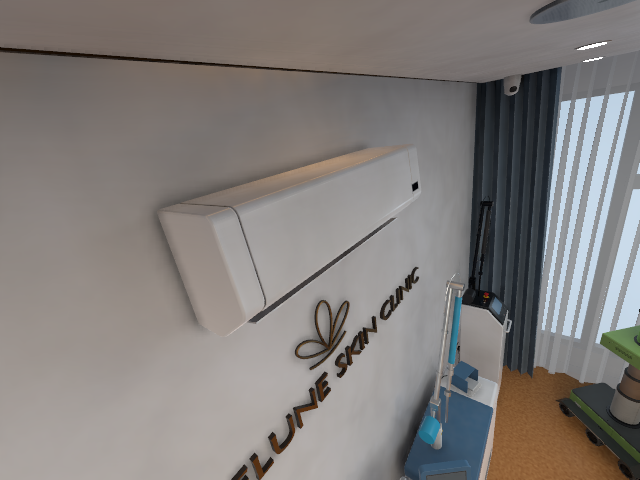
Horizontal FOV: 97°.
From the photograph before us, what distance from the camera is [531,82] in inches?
80.18

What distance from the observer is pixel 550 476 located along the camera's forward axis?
6.915 feet

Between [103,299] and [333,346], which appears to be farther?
[333,346]

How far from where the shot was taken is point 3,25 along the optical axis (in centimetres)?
28.8

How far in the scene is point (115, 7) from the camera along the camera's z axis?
0.289 metres

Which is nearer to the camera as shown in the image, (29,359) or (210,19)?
(210,19)

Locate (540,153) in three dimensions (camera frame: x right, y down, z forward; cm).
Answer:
(169.8, -66.6, 216.7)

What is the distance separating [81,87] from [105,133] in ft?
0.226

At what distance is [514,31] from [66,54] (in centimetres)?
90.3

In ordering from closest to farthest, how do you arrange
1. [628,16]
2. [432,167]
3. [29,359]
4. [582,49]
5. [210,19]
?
1. [210,19]
2. [29,359]
3. [628,16]
4. [582,49]
5. [432,167]

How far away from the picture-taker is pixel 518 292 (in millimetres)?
2622

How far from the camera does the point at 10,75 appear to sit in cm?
38.2

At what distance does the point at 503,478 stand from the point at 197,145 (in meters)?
3.031

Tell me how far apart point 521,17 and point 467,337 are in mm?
2503

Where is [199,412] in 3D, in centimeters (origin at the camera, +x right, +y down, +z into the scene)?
(-28.4, 40.7, 66.3)

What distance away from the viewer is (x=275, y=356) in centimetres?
84.0

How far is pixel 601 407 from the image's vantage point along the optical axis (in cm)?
227.4

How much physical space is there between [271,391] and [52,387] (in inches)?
20.87

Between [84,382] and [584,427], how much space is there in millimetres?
3511

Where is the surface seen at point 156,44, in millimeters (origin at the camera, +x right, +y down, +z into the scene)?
(-233, -278, 400)

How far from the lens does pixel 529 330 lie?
8.962 feet

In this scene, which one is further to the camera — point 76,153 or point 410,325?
point 410,325

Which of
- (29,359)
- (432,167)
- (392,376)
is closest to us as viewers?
(29,359)
